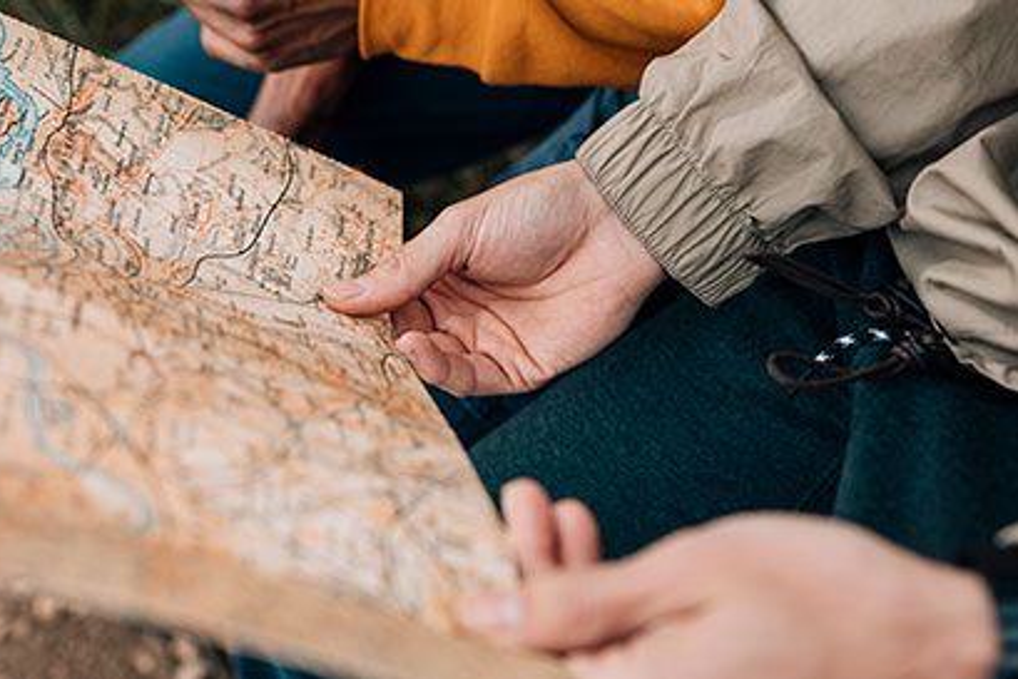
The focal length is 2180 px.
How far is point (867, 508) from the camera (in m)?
0.852
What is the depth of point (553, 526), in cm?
76.9
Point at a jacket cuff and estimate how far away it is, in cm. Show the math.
Position in the image: (673, 205)
Opposite edges: (606, 125), (745, 287)
Span in pixels = √((745 − 606)² + (287 − 125)²) = 213 px
Actual span ≈ 9.5 cm
Distance from the camera = focal length × actual span ÷ span in pixels = 2180 × 9.5 ÷ 213 = 97.2 cm
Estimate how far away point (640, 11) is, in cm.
100.9
